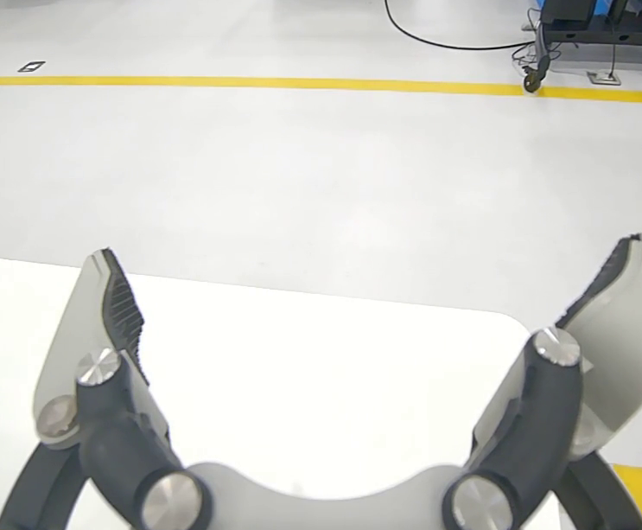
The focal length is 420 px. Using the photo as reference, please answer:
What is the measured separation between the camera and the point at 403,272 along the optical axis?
3.632ft

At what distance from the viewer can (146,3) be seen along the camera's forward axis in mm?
2659

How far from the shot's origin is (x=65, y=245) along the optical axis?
1.318 meters

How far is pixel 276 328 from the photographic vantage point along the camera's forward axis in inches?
14.56

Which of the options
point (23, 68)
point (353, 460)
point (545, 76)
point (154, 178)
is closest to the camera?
point (353, 460)

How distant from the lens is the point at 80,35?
2398 millimetres

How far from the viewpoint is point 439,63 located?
1.794 metres

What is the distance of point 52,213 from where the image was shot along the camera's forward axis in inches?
55.94

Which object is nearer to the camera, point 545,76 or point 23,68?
point 545,76

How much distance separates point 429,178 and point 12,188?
150.7 cm

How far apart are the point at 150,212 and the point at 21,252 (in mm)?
409

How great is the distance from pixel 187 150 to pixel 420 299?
3.434ft

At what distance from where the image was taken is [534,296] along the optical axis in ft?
3.330

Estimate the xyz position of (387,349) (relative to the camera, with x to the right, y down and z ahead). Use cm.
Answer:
(5.3, 7.0, 34.6)

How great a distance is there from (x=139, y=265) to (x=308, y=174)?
1.957 feet

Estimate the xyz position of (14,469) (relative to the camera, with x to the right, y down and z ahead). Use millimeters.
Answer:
(-232, 154, 326)

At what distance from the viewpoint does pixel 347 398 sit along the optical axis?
328mm

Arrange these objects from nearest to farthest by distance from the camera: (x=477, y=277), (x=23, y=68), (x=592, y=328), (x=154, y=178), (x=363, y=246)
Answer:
(x=592, y=328) → (x=477, y=277) → (x=363, y=246) → (x=154, y=178) → (x=23, y=68)

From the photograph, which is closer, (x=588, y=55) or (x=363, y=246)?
(x=363, y=246)

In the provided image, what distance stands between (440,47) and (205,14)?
4.867 feet

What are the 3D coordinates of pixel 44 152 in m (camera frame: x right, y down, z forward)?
(-1.111, -0.446, 1.652)

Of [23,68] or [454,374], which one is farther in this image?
[23,68]

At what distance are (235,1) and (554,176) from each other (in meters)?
2.289
